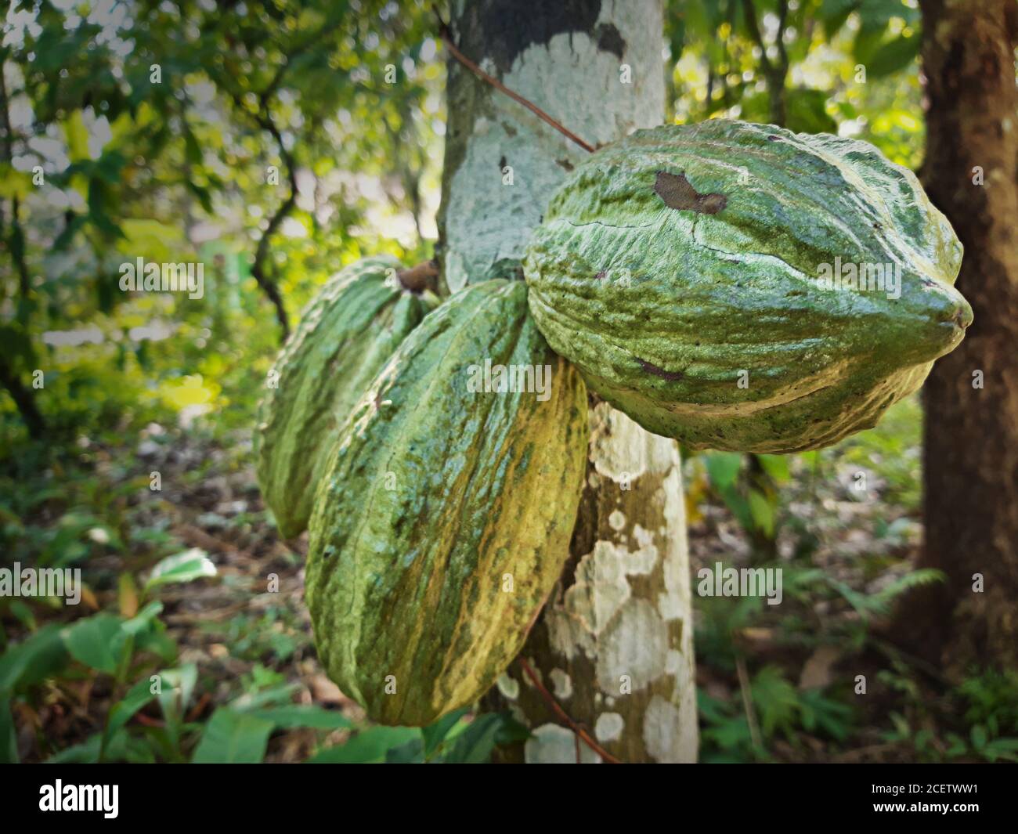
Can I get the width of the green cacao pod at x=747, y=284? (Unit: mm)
110 millimetres
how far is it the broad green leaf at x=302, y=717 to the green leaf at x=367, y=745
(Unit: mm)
50 millimetres
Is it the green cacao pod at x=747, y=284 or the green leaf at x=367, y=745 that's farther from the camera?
The green leaf
